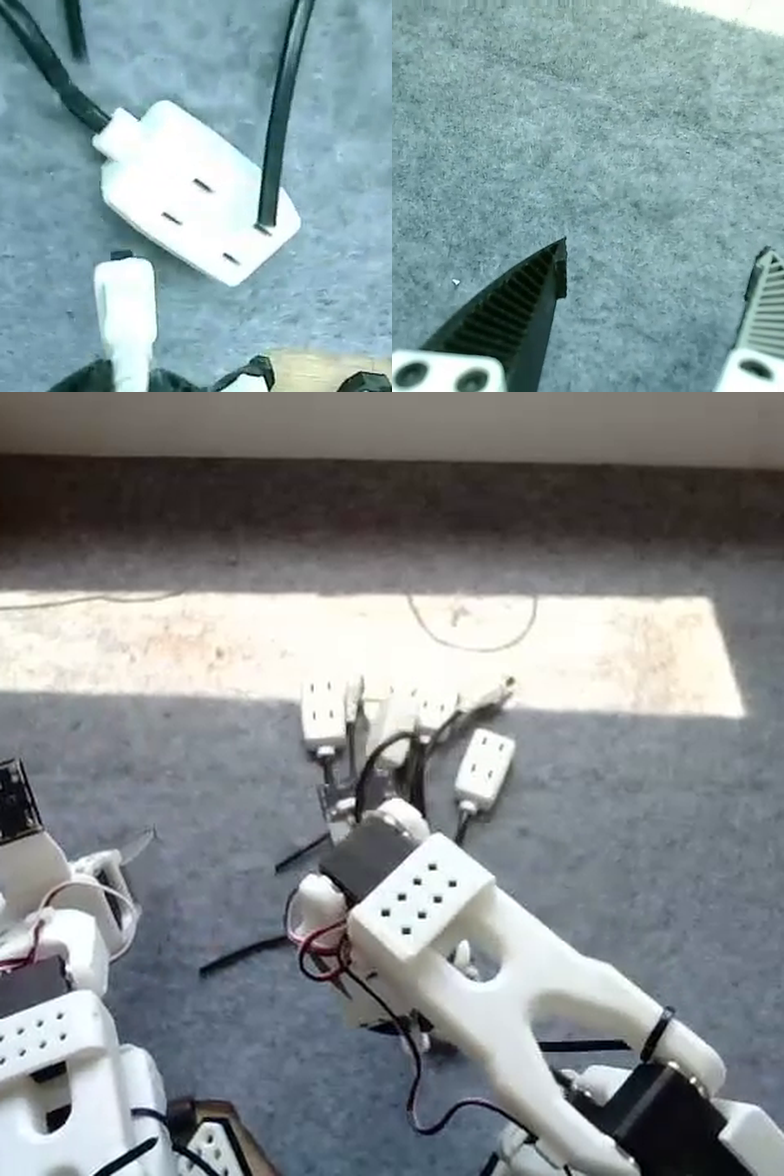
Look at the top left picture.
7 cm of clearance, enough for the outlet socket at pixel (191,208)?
Yes
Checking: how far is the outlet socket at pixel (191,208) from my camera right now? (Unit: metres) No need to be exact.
0.15 m
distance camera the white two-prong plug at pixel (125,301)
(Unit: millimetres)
138 mm
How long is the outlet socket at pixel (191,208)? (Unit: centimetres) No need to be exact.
5 cm
